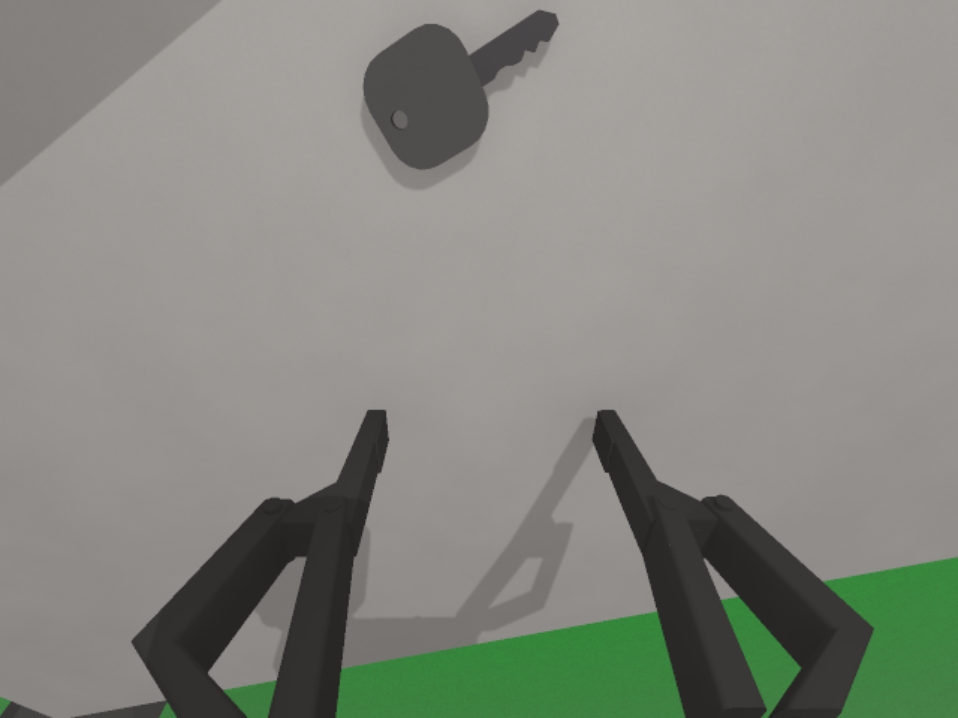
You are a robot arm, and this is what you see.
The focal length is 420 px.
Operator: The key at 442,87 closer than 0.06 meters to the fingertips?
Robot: No.
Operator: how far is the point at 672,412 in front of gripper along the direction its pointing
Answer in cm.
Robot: About 0.5 centimeters.
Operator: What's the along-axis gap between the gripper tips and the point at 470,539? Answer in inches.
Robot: About 0.4 inches.
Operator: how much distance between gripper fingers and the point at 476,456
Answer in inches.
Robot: About 0.9 inches.
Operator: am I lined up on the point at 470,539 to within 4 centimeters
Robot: No.
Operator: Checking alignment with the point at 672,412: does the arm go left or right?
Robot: Right.
